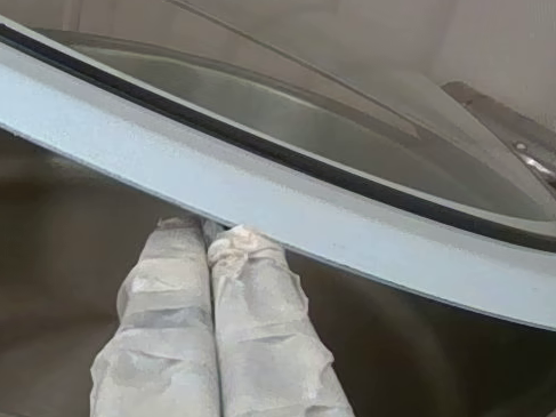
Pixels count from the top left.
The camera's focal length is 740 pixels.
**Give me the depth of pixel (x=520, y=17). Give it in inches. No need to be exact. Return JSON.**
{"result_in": 16}

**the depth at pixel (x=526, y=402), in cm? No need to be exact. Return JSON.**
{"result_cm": 21}

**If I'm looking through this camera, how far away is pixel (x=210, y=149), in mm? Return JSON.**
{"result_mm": 140}

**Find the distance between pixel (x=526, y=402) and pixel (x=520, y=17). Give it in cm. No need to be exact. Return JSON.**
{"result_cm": 26}

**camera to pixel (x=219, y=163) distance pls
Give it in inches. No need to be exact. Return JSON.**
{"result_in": 5}

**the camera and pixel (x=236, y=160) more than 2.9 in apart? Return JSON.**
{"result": true}

